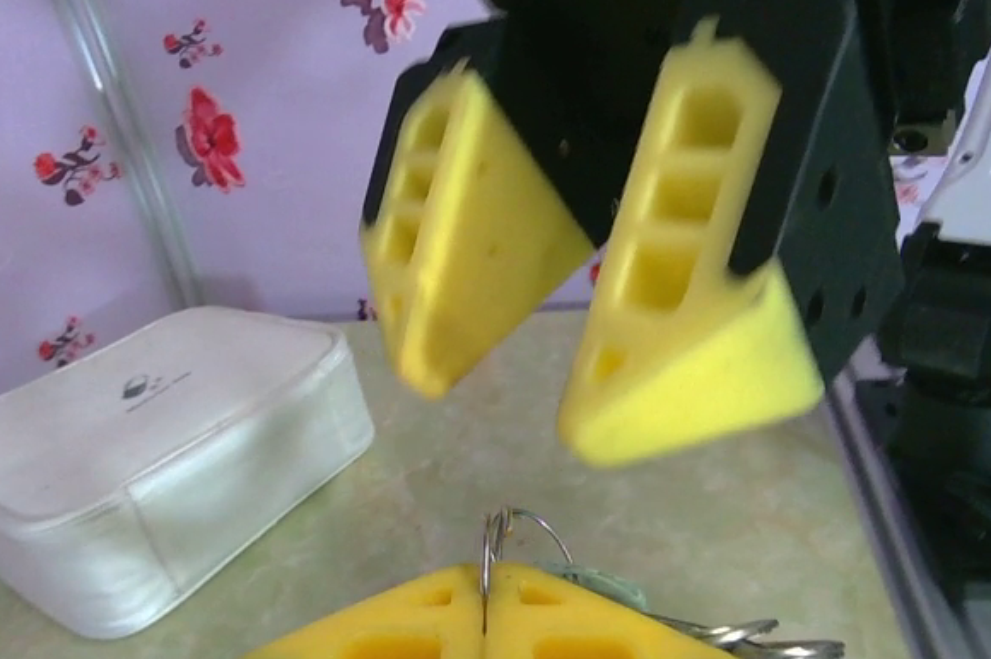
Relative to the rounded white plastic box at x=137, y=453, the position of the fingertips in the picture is lower.
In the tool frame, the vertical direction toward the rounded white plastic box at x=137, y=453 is down.
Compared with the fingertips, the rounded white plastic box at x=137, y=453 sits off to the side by 0.214 meters left.
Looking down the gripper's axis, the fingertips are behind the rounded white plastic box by 0.253 meters.
